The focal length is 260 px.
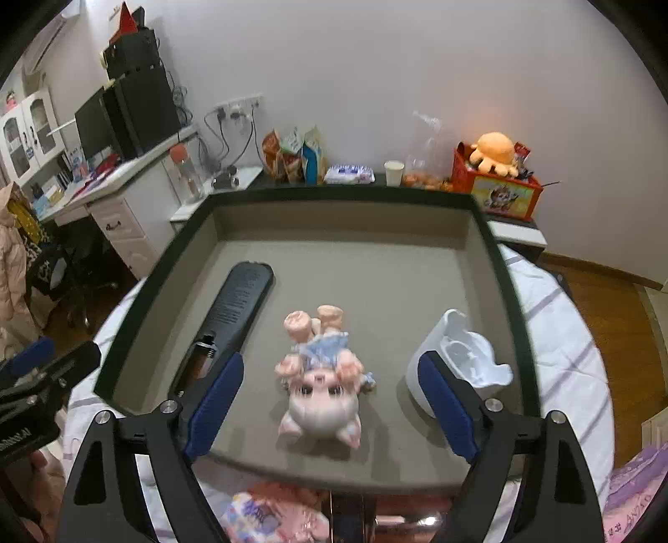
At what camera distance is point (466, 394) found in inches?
2.91

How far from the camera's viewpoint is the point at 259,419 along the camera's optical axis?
6.11 inches

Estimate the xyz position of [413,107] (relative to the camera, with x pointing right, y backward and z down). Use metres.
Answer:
(0.316, -0.756, -0.665)

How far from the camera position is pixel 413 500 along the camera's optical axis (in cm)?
9.1

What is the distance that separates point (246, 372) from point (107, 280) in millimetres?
1837

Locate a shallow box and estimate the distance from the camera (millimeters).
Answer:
(346, 192), 235 millimeters

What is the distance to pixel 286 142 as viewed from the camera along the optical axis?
0.886m

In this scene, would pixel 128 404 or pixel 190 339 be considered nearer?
pixel 128 404

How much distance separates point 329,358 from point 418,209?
0.170m

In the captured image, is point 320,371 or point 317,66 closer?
point 320,371

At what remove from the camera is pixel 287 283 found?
23.1 cm

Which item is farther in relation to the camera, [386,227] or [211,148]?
[211,148]

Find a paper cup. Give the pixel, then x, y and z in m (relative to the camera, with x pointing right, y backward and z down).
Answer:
(393,172), at (0.244, -0.882, -0.427)

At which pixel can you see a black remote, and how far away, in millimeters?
[240, 317], 196 millimeters

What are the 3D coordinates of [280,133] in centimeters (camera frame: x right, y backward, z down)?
(-20.6, -94.6, -64.7)

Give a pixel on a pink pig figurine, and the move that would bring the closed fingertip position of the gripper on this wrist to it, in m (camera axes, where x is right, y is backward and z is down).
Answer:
(321, 388), offset (-0.005, -0.001, 0.018)

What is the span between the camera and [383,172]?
0.992m

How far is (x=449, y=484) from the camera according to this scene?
112mm

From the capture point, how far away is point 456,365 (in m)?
0.121

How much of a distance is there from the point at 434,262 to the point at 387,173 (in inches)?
31.14

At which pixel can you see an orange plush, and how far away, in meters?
(495,150), 0.644 meters

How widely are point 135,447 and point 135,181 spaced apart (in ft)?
3.312
